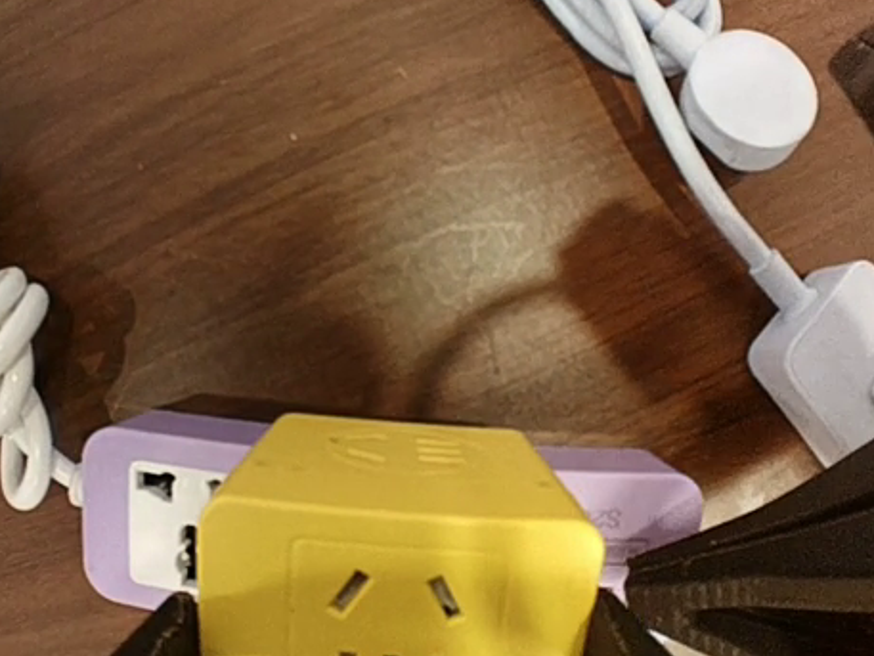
With the camera held level facing south, which way from centre lies the purple socket strip at (138, 496), west or east?
east

Which way, right or left in the camera view, would the white power strip at (844, 356) need to slide to close the horizontal gap with the purple socket strip at (138, 496)?
left

Coming at the yellow cube plug at (394, 574) from the same side as the white power strip at (844, 356): is that the right or left in the camera image?
right

Scanning this photo from bottom to top, which do you reach first, the white power strip at (844, 356) or the yellow cube plug at (394, 574)?
the yellow cube plug

Suppose the yellow cube plug at (394, 574) and the white power strip at (844, 356) were shifted, keeping their distances from the camera, so it looked straight through both. Which would be at the back, the white power strip at (844, 356) or the yellow cube plug at (394, 574)?
the white power strip

